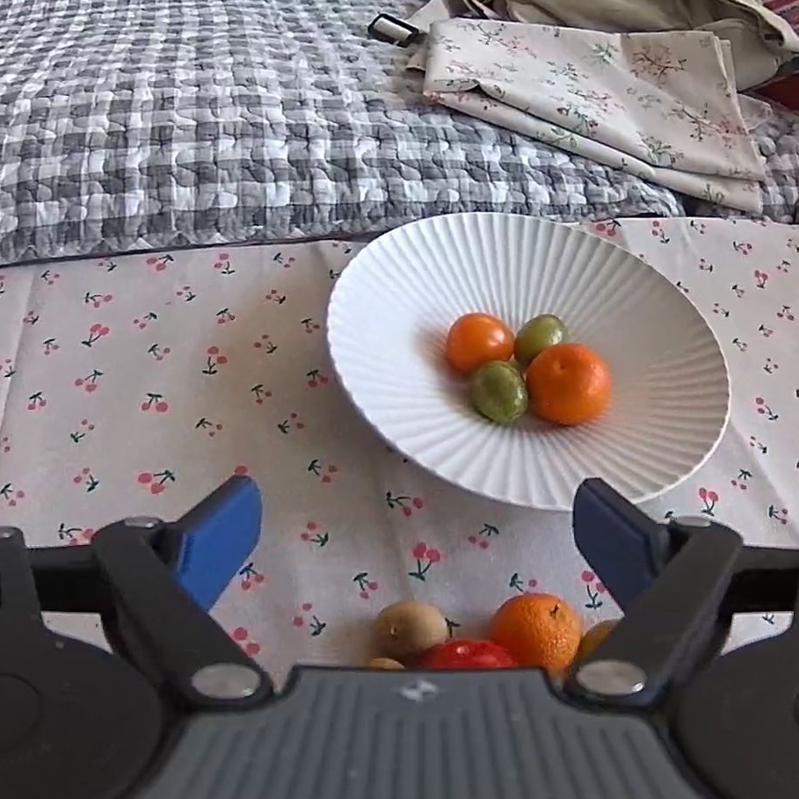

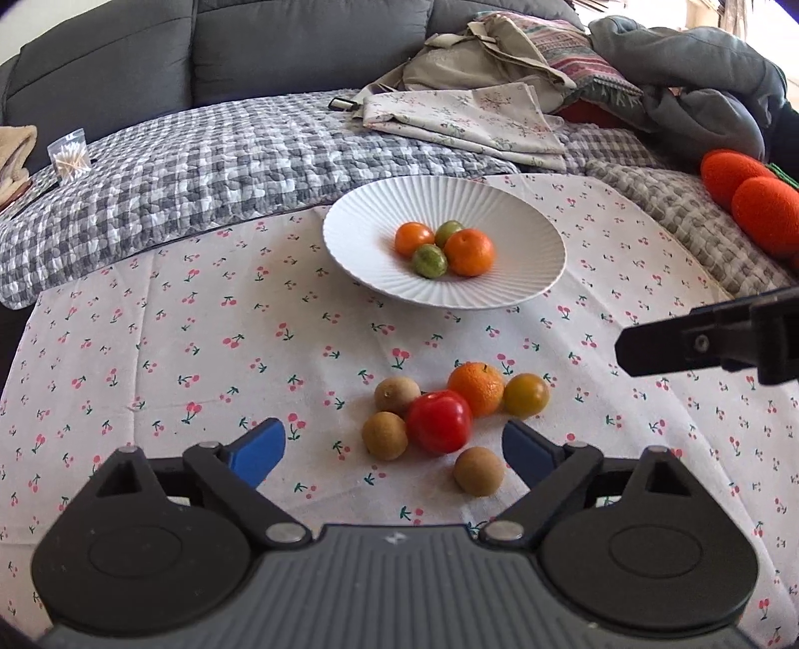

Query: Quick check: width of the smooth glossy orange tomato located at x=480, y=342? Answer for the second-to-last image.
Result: 3.7 cm
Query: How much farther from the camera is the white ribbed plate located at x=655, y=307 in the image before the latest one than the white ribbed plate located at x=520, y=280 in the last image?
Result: 8.7 cm
